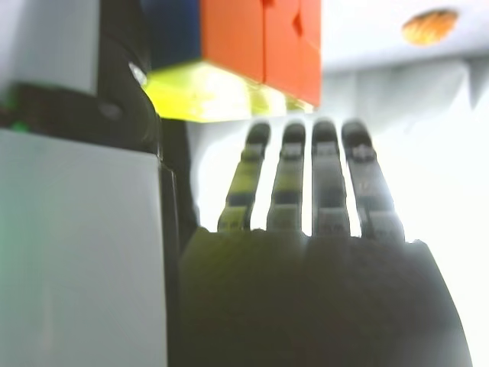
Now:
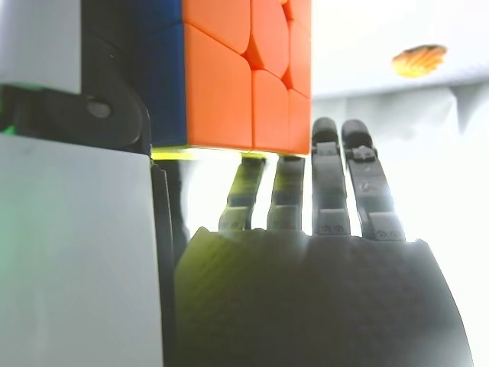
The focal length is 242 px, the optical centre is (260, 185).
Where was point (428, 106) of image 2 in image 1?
[439, 79]
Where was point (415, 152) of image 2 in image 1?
[424, 126]
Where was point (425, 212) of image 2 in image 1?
[432, 187]
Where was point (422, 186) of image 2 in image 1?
[430, 161]
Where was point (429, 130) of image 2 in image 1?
[439, 103]
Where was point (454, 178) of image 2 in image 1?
[464, 152]
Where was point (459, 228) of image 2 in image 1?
[467, 201]
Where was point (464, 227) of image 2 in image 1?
[471, 200]
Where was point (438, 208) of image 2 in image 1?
[446, 182]
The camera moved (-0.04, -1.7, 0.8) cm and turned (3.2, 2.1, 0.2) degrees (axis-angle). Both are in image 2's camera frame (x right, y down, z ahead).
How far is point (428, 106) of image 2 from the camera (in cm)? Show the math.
Same point in image 1: (439, 79)
Lens distortion: too large to triangulate
Depth ≈ 29.4 cm
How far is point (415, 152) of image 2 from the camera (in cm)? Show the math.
Same point in image 1: (424, 126)
Lens distortion: too large to triangulate
Depth ≈ 30.5 cm
